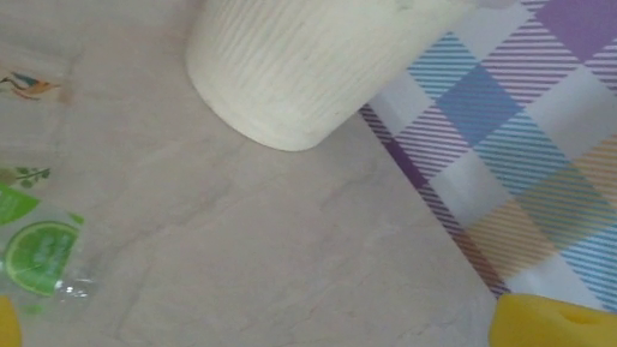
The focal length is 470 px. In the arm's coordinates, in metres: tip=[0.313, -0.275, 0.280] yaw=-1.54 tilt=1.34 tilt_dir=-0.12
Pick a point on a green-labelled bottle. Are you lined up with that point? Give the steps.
Green-labelled bottle: at (5, 244)
Where the gripper would land if lowered vertically: below the image
Offset right in the image ~ -0.050 m
Offset up in the image ~ 0.121 m
Image right, in the arm's axes = (cos(yaw), sin(yaw)) = (cos(-1.54), sin(-1.54)) = (0.031, -1.000)
Image up, in the arm's axes = (-sin(yaw), cos(yaw)) = (1.000, 0.031)
Move = offset right * image right + offset up * image up = -0.050 * (0.031, -1.000) + 0.121 * (1.000, 0.031) = (0.119, 0.054) m
Target = tip + move = (0.313, -0.275) + (0.119, 0.054) = (0.432, -0.221) m
Length of the move = sqrt(0.119**2 + 0.054**2) = 0.131 m
Lined up (within 0.02 m)? 0.131 >= 0.02, so no
